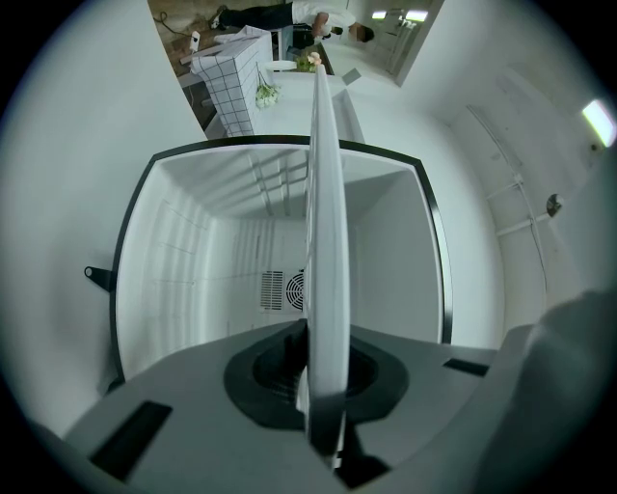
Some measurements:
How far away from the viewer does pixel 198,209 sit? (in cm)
27.3 centimetres

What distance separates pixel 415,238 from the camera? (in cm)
18.0 centimetres

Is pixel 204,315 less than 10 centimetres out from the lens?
No

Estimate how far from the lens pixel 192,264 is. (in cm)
26.9 centimetres

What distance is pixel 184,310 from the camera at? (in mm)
238 millimetres

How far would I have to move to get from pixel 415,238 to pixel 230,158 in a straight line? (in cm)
28.2 centimetres

